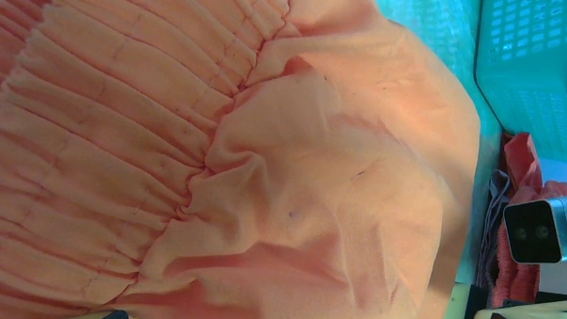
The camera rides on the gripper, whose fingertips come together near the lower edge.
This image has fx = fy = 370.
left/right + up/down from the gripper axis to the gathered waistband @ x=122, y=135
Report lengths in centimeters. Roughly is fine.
Approximately 5 cm to the left and 4 cm up.
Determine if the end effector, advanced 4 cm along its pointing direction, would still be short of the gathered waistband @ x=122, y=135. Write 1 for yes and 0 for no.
0
